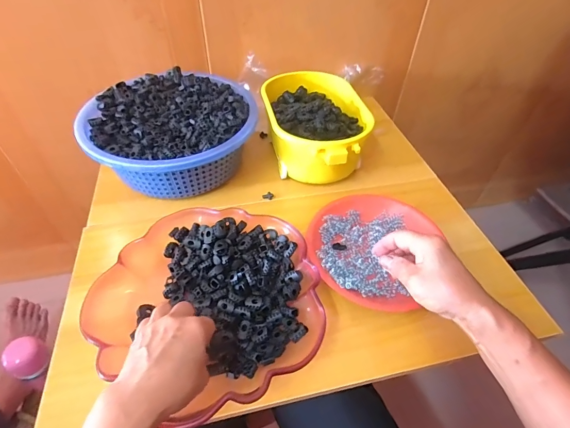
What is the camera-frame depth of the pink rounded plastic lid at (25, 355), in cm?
60.0
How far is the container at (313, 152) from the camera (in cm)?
59.5
